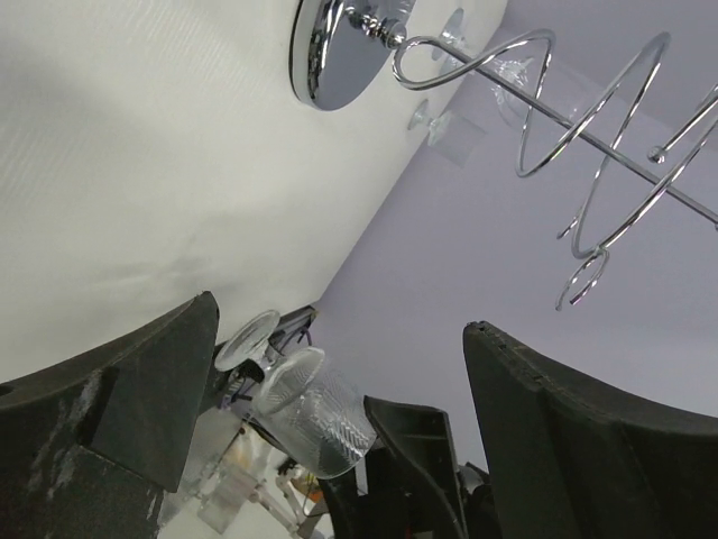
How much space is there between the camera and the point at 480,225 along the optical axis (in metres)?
0.964

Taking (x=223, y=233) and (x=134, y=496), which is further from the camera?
(x=223, y=233)

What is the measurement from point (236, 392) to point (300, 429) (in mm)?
472

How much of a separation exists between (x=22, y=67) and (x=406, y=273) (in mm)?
878

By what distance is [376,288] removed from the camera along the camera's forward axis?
3.307ft

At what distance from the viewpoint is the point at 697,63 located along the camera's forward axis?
690 mm

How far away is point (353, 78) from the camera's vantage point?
1.129ft

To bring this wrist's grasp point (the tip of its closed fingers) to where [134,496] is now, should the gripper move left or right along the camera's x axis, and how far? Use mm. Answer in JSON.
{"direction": "left", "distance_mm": 39}

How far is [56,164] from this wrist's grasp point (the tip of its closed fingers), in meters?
0.140

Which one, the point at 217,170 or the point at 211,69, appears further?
the point at 217,170

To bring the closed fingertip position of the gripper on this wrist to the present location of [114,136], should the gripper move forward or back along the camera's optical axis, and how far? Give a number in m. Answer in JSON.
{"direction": "forward", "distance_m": 0.049}

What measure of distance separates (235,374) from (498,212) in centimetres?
64.1

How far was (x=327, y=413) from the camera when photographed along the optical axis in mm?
303

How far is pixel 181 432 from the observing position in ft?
0.356

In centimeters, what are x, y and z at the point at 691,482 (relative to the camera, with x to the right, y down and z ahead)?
(3.8, 2.4, 5.1)

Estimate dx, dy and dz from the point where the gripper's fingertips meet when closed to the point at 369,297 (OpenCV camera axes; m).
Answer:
(0.024, 0.032, 0.863)

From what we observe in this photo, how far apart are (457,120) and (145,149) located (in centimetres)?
57.5

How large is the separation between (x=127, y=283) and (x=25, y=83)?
152 mm

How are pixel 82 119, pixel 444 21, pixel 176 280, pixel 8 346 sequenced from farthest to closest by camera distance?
1. pixel 444 21
2. pixel 176 280
3. pixel 8 346
4. pixel 82 119

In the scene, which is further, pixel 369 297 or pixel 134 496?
pixel 369 297

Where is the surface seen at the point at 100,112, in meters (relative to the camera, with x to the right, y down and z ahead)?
(-0.110, -0.068, 0.183)

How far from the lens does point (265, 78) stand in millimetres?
275

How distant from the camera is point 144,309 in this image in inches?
12.57

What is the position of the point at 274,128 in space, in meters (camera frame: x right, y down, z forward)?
(-0.065, -0.109, 0.325)

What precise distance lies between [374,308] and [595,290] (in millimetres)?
476

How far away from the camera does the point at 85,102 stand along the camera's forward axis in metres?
0.175

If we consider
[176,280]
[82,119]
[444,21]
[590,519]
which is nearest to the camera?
[590,519]
